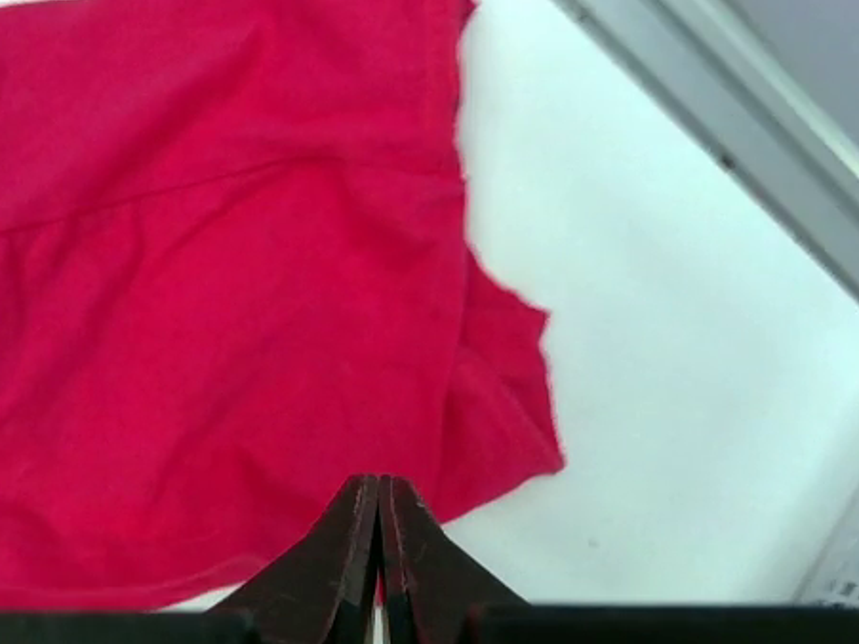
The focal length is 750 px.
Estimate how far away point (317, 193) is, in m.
0.291
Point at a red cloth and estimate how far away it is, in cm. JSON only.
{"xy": [126, 273], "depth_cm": 27.8}
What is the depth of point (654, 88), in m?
0.319
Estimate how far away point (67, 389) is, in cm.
27.5
